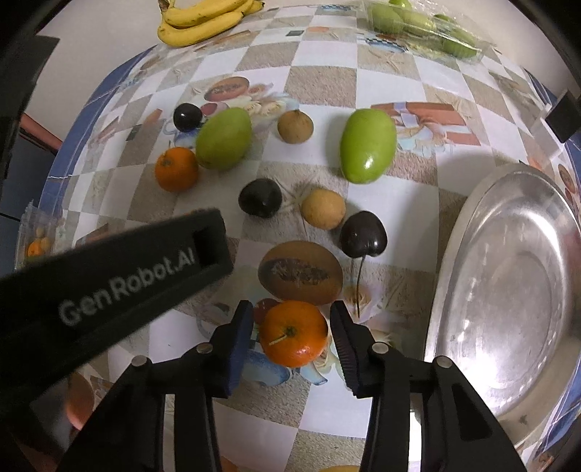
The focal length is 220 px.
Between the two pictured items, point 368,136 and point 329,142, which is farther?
point 329,142

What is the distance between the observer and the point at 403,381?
0.057 metres

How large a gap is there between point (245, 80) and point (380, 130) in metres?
0.158

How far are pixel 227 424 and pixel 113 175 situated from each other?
11.13 inches

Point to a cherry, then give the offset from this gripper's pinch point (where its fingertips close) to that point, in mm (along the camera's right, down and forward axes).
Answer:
[363, 236], offset (38, -44, -16)

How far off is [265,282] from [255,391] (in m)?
0.076

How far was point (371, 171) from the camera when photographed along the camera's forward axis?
11.5 centimetres

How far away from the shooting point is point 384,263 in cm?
12.7

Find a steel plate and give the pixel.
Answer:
[508,297]

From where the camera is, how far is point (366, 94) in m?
0.149

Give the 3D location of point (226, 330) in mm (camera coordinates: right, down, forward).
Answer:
(-28, 35, 89)

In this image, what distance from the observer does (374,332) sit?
12.1 cm

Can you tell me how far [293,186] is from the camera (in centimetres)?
14.6

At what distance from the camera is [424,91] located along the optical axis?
140mm

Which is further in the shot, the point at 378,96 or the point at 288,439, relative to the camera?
the point at 378,96

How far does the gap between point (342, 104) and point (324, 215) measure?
0.355ft

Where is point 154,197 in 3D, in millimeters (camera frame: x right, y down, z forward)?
(-121, -47, 170)

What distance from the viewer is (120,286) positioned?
3.5 cm

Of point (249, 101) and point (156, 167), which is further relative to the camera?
point (249, 101)
